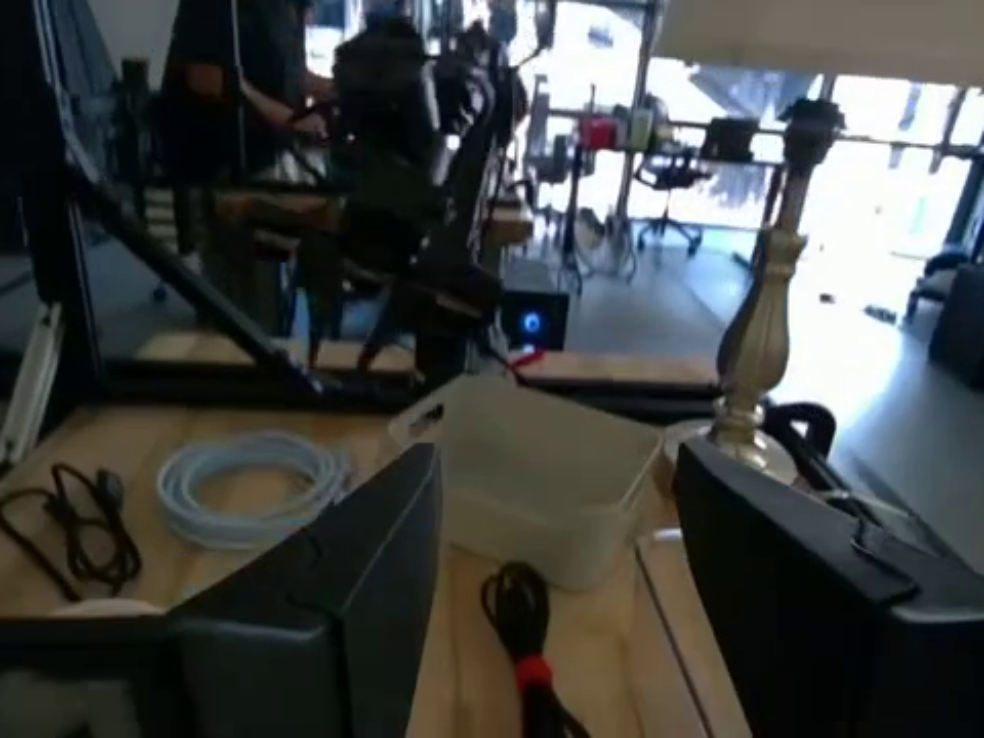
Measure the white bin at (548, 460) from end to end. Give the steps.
Physical size ≈ 19.7 cm
Edge pixels: (393, 437), (634, 516)
Apparent size = sqrt((634 - 393)^2 + (516 - 437)^2) = 254 px
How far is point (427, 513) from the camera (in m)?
0.091
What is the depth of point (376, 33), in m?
0.436
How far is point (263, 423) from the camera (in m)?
0.668
